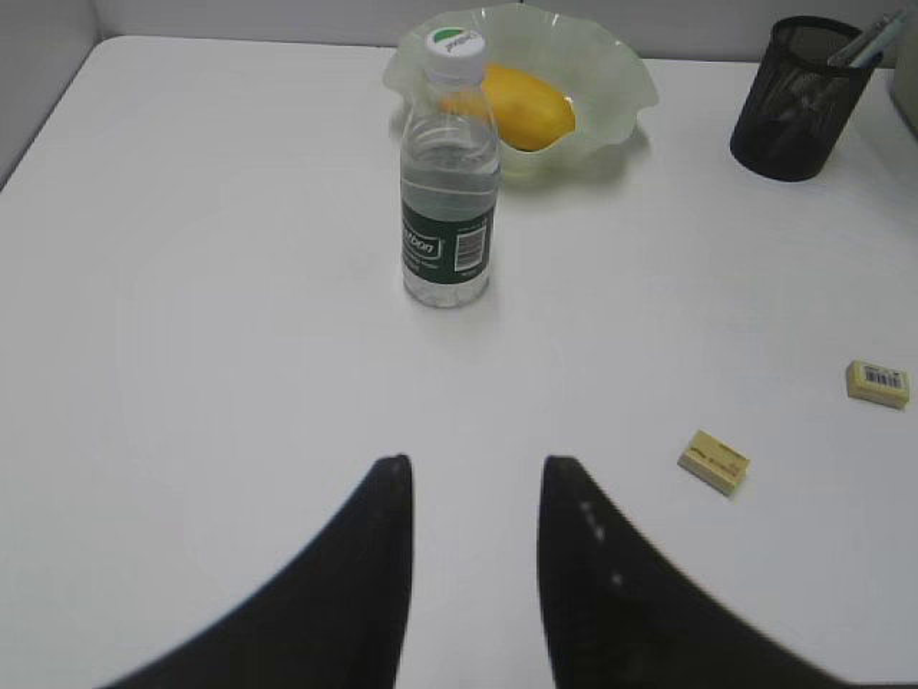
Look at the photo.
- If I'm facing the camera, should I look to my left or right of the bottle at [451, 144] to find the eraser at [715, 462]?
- Left.
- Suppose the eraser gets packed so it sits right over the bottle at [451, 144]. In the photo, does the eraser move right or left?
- Left.
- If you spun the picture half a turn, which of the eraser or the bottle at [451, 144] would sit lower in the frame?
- The bottle.
